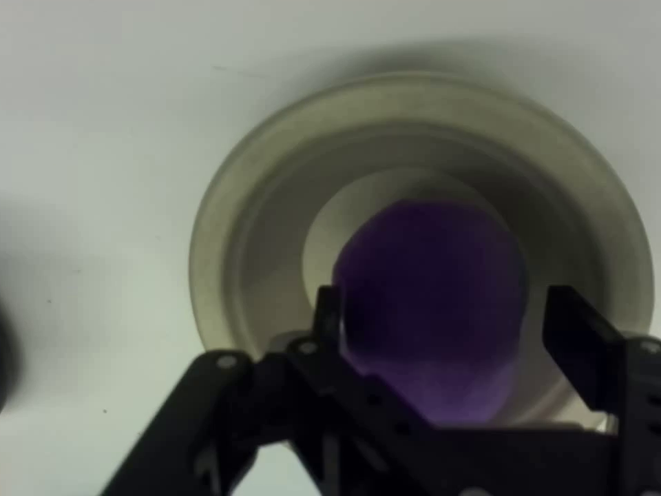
Q1. Work out how far the shallow beige bowl at pixel [411, 100] is from the camera's viewpoint. Give it in m.
A1. 0.164 metres

Q2. Say the depth of the purple toy at pixel [432, 275]. Give it in m.
A2. 0.151 metres

Q3. Which is more close to camera, point [297, 294] or point [625, 357]?
A3. point [625, 357]

Q4. Estimate the camera's range to point [548, 60]. Give it in m.
A4. 0.172 metres

Q5. How long would a straight line from point [625, 357] to the purple toy at pixel [432, 275] be (m)?
A5. 0.055 metres

